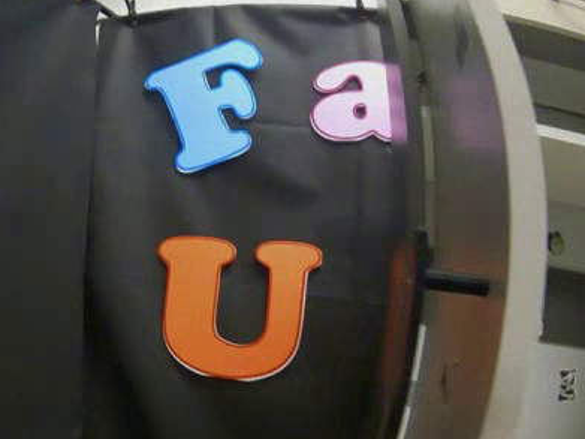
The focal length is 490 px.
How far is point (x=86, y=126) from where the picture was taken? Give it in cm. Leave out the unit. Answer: 91.3
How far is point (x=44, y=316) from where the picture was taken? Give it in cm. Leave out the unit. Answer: 74.6
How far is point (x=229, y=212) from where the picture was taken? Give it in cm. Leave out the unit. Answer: 93.4
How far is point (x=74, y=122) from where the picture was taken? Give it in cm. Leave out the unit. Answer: 88.2
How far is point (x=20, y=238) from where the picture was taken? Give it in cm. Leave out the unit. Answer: 72.7
